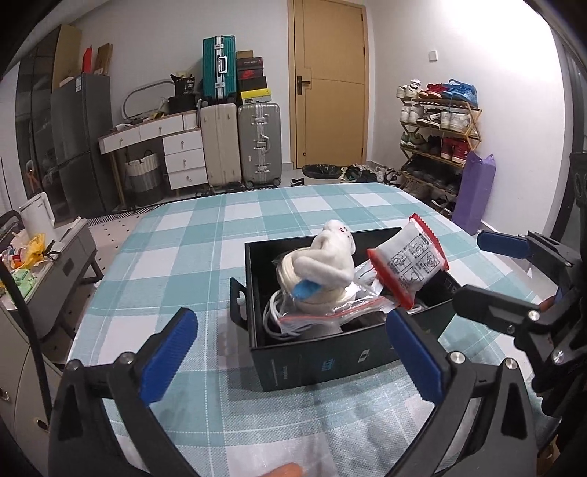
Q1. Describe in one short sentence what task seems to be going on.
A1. Robot grippers seem to be packing items into, or unpacking them from, a bin on a table.

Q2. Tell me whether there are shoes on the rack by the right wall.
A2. Yes, there are shoes on the rack.

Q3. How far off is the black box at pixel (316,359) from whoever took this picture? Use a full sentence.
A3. The estimated depth of the black box at pixel (316,359) from the camera is 5.3 inches.

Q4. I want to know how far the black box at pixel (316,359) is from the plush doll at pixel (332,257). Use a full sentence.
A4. The distance from the black box at pixel (316,359) to the plush doll at pixel (332,257) is 2.7 inches.

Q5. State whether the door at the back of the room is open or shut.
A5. Shut

